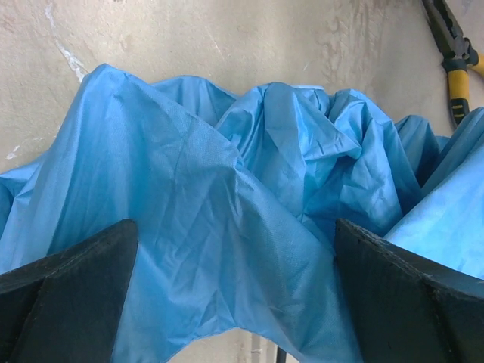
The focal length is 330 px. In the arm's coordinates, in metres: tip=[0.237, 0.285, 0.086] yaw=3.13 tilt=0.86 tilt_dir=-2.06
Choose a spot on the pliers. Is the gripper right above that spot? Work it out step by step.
Pliers: at (460, 56)
Where the gripper would land: (234, 244)
Offset right in the picture: about 0.264 m
Offset up in the picture: about 0.135 m
Picture right, in the arm's axes = (cos(yaw), sin(yaw)) = (cos(3.13), sin(3.13)) = (-1.000, 0.012)
Picture up, in the arm's axes = (-sin(yaw), cos(yaw)) = (-0.012, -1.000)
Move = offset right * picture right + offset up * picture up = 0.264 * (-1.000, 0.012) + 0.135 * (-0.012, -1.000) = (-0.266, -0.132) m
Goal = tip + move = (0.237, 0.285) + (-0.266, -0.132) = (-0.029, 0.153) m
Length of the move = sqrt((-0.266)^2 + (-0.132)^2) = 0.297 m
Lined up (within 0.02 m)? 0.297 >= 0.02, so no
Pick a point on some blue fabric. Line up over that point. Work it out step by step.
Blue fabric: at (236, 172)
Where the gripper would land: (234, 244)
Offset right in the picture: about -0.007 m
Offset up in the picture: about 0.033 m
Picture right, in the arm's axes = (cos(yaw), sin(yaw)) = (cos(3.13), sin(3.13)) = (-1.000, 0.012)
Picture up, in the arm's axes = (-sin(yaw), cos(yaw)) = (-0.012, -1.000)
Move = offset right * picture right + offset up * picture up = -0.007 * (-1.000, 0.012) + 0.033 * (-0.012, -1.000) = (0.007, -0.033) m
Goal = tip + move = (0.237, 0.285) + (0.007, -0.033) = (0.244, 0.252) m
Length of the move = sqrt(0.007^2 + (-0.033)^2) = 0.034 m
Lined up to begin with (within 0.02 m)? 0.034 >= 0.02, so no
